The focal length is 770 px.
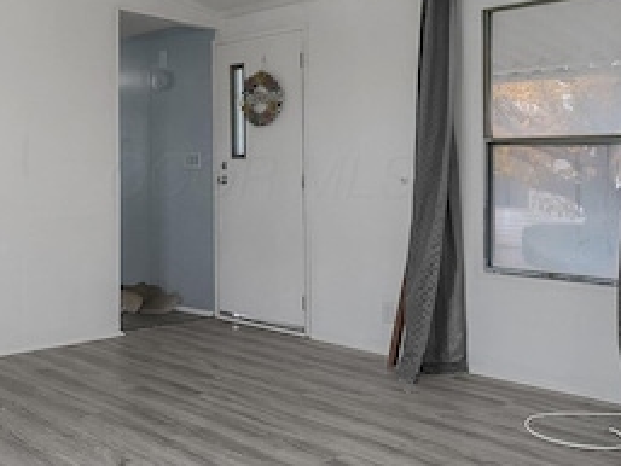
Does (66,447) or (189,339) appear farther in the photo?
(189,339)

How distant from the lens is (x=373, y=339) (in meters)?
4.78

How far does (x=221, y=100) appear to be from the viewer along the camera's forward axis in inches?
221

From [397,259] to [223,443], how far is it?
1.80m

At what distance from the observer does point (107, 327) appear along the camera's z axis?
510 cm

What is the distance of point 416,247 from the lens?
4.30 m

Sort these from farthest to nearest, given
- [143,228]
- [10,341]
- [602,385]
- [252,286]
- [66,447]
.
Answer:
[143,228], [252,286], [10,341], [602,385], [66,447]

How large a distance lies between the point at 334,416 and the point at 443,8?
87.1 inches

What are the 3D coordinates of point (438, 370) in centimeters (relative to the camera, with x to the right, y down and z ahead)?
(69, 74, 432)

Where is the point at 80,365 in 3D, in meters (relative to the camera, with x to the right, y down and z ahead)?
(-1.32, 0.75, 4.38)

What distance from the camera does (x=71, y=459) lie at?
297 cm

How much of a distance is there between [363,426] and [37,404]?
154 cm

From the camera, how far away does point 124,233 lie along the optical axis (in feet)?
21.6

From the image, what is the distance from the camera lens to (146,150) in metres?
6.44

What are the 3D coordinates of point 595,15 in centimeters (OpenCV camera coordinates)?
(137, -106, 375)

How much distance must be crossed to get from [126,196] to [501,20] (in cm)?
364

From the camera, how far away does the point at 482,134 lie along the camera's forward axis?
4.16 m

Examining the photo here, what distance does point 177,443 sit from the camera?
319 centimetres

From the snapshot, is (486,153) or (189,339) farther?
(189,339)

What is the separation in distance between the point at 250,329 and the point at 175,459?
2416 mm

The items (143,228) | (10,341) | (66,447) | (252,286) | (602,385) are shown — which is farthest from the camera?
(143,228)

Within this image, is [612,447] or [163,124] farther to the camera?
[163,124]

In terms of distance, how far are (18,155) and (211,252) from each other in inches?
69.3
